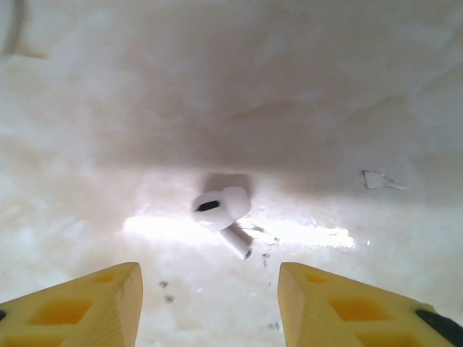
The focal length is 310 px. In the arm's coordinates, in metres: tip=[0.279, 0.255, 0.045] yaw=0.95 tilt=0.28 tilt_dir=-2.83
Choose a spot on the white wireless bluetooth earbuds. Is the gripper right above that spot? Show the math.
White wireless bluetooth earbuds: pixel (223, 211)
Going straight down, the gripper lands at: (228, 227)
Gap right in the image ≈ -0.002 m
Gap up in the image ≈ 0.006 m
Image right, in the arm's axes = (cos(yaw), sin(yaw)) = (cos(0.95), sin(0.95)) = (0.582, 0.813)
Image up, in the arm's axes = (-sin(yaw), cos(yaw)) = (-0.813, 0.582)
Move = gap right · image right + gap up · image up = -0.002 · (0.582, 0.813) + 0.006 · (-0.813, 0.582) = (-0.006, 0.002) m
Goal = tip + move = (0.279, 0.255) + (-0.006, 0.002) = (0.273, 0.257) m
Length of the move = √((-0.006)² + 0.002²) = 0.006 m
Lined up (within 0.02 m)? 0.006 < 0.02, so yes
